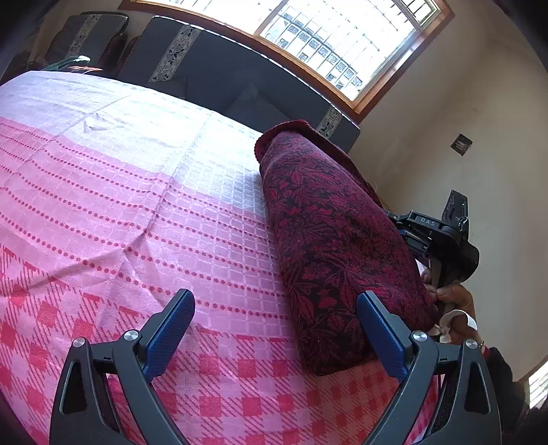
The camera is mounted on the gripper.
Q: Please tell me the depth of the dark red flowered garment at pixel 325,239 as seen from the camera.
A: About 145 mm from the camera.
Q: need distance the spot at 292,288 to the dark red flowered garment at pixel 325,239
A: approx 41 mm
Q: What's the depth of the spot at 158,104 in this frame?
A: About 275 mm.
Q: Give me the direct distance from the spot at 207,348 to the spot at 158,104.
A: Estimated: 372 mm.
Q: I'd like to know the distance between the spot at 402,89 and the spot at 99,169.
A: About 1960 mm, straight-line.
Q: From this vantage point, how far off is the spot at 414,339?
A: Its depth is about 63 mm.
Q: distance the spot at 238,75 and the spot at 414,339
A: Best guess: 1237 mm.
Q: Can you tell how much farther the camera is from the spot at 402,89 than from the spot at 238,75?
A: It's 311 mm deeper.
